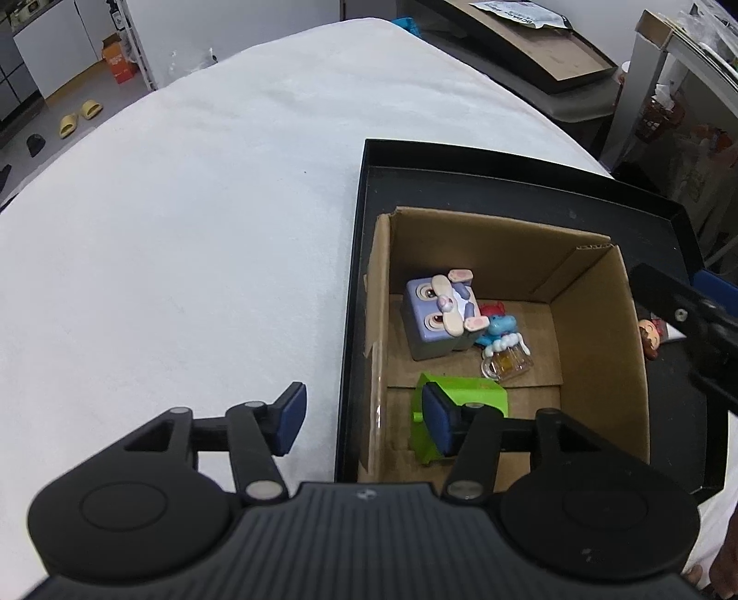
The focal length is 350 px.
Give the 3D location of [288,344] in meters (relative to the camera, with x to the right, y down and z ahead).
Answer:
(-0.057, 0.027, 0.250)

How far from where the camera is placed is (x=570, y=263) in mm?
201

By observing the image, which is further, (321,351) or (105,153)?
(105,153)

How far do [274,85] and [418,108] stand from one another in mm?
202

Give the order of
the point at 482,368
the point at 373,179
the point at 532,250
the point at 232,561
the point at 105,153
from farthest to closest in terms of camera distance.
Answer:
the point at 105,153
the point at 373,179
the point at 482,368
the point at 532,250
the point at 232,561

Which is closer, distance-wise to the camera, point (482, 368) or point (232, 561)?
point (232, 561)

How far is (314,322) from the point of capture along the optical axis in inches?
10.14

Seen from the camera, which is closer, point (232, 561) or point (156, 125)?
point (232, 561)

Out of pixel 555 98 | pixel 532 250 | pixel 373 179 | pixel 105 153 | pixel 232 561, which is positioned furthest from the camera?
pixel 555 98

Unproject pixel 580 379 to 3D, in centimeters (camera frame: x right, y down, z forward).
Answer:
(15.4, 5.1, 20.8)

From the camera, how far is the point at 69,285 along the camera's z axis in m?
0.27

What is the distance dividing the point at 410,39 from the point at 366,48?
83 mm

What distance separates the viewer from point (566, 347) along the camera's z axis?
0.753 feet

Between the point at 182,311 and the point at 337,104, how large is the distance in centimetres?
30.2

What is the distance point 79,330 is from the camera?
24.9 cm

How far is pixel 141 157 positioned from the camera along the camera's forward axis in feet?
1.12

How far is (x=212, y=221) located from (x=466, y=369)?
0.26 m

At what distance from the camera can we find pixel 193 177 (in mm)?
322

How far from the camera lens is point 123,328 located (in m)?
0.25

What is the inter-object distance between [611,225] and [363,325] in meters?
0.30

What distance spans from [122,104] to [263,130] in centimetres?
155.9

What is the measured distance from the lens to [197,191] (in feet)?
1.03

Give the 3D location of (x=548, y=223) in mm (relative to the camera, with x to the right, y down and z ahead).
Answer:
(180, -83, 297)
